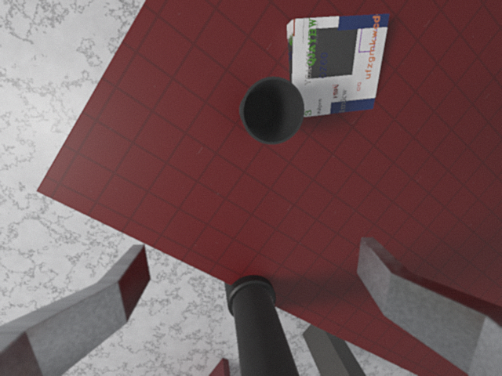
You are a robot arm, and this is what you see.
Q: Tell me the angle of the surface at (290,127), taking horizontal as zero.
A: 83 degrees.
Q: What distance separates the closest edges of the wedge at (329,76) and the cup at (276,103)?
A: 27mm.
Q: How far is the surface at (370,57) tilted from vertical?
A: 78 degrees.
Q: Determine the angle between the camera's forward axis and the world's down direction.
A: 20 degrees.
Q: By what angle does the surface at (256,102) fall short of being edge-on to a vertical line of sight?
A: 90 degrees.
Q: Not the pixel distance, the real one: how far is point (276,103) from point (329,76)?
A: 93mm.
